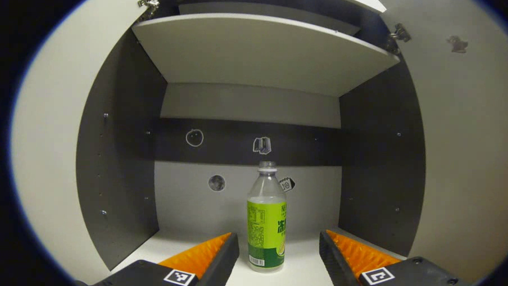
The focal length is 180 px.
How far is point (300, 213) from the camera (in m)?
0.446
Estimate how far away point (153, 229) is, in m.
0.316
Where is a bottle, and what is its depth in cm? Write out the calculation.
Pixel: (266, 218)
Opposite edges: (246, 216), (286, 216)
Apparent span = 286 − 246 = 40 px
Actual span ≈ 5.8 cm
Depth = focal length × actual span ÷ apparent span = 180 × 5.8 ÷ 40 = 26.1 cm
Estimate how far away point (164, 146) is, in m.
0.377
